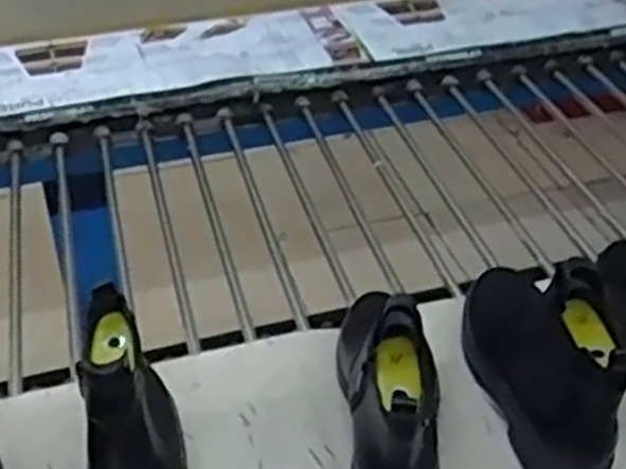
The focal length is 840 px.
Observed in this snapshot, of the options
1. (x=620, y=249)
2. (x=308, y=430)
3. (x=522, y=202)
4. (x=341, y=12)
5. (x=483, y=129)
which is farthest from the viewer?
(x=341, y=12)

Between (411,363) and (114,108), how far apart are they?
64.9 cm

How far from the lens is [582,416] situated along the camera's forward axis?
67.8cm

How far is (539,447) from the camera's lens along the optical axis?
715mm

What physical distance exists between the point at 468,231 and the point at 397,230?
8.6cm

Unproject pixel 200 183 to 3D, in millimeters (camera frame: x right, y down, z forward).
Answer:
(-145, -66, 1084)

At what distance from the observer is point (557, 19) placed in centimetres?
136.2

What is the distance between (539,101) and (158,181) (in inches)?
22.67

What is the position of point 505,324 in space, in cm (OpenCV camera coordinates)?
(18.3, 8.5, 81.2)

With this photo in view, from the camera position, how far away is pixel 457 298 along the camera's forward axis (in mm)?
903

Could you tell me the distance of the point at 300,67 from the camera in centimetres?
122.4

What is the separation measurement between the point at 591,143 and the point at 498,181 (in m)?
0.161

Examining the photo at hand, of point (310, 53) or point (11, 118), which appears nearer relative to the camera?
point (11, 118)

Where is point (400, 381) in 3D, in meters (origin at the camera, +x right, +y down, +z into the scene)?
(0.067, 0.112, 0.653)

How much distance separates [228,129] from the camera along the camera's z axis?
1162mm

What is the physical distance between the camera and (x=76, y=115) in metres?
1.128

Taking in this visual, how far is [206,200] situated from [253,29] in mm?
381

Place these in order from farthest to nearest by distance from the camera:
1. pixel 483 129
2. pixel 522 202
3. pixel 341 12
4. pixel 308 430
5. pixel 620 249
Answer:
pixel 341 12 > pixel 483 129 > pixel 522 202 > pixel 620 249 > pixel 308 430

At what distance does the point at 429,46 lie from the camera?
1.270 metres

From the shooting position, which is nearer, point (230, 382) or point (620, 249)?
point (230, 382)

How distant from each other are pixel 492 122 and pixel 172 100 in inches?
17.65

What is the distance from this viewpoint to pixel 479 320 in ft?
2.728

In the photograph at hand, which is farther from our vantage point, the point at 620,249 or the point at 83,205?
the point at 83,205
